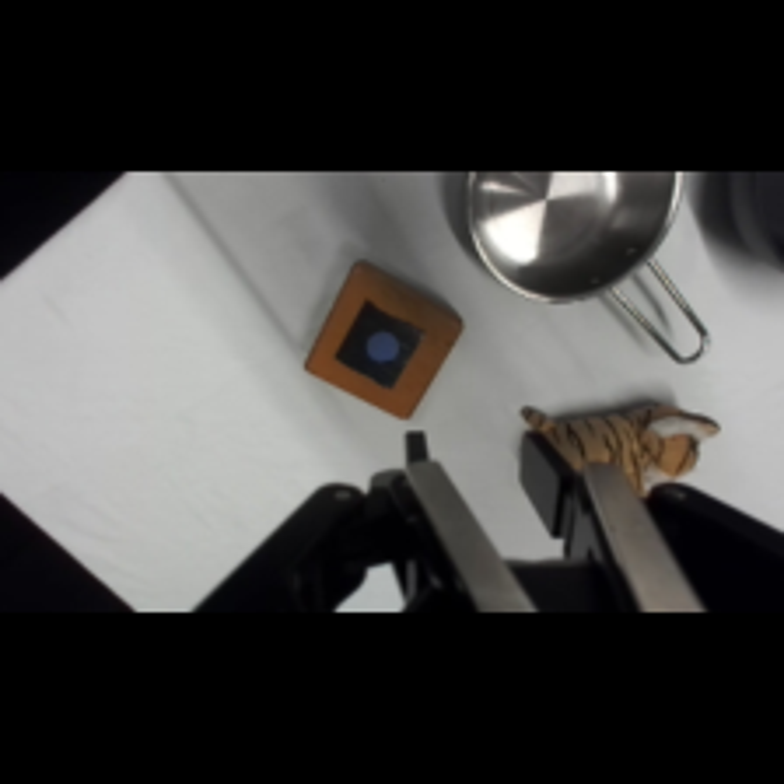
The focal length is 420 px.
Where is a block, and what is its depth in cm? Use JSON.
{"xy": [383, 341], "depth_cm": 30.5}
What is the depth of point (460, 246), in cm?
31.8
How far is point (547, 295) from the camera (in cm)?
28.6
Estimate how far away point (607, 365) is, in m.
0.35
